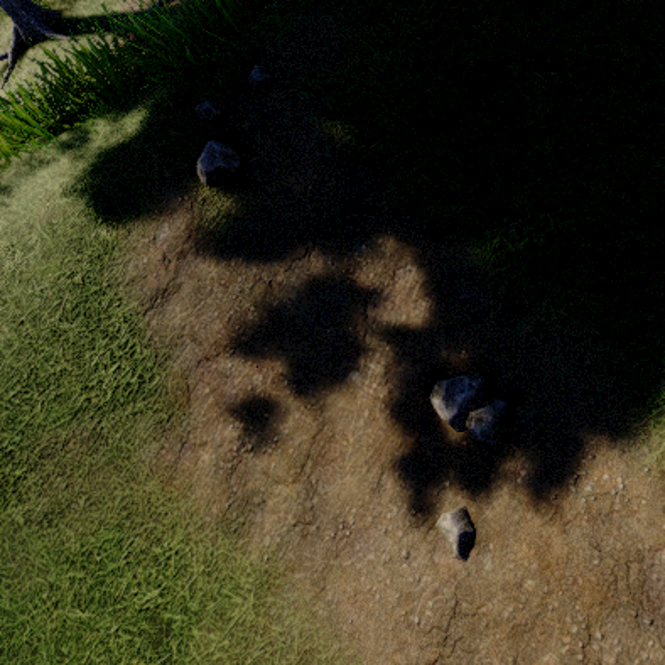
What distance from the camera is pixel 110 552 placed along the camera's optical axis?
3556 millimetres

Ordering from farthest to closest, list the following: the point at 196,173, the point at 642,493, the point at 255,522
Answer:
the point at 196,173 → the point at 255,522 → the point at 642,493

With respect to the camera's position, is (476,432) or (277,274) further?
(277,274)

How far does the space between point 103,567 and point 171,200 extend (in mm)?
2403

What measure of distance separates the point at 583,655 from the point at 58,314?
3796mm

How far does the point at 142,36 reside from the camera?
4.15 metres

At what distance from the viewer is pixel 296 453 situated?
3237mm

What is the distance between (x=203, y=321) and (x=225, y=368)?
38 cm

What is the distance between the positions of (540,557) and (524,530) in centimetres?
13

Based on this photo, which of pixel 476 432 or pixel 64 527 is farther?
pixel 64 527

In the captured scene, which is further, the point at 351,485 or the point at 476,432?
the point at 351,485

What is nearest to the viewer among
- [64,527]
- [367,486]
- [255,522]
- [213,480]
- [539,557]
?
[539,557]

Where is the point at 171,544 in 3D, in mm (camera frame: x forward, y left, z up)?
(3410, 903, -1213)

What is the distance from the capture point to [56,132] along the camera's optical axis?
5.03 metres

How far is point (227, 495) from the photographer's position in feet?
11.0

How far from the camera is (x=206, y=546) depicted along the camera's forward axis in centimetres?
330

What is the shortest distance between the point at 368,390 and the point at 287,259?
3.53ft

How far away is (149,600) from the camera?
11.0 feet

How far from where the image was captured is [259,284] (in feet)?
12.0

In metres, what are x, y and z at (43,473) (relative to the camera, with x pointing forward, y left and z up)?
(3.88, 1.83, -0.89)

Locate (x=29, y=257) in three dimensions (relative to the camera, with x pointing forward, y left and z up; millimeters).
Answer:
(4354, 2218, 587)

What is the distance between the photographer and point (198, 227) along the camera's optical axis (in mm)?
3907

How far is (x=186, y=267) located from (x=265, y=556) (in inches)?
76.3
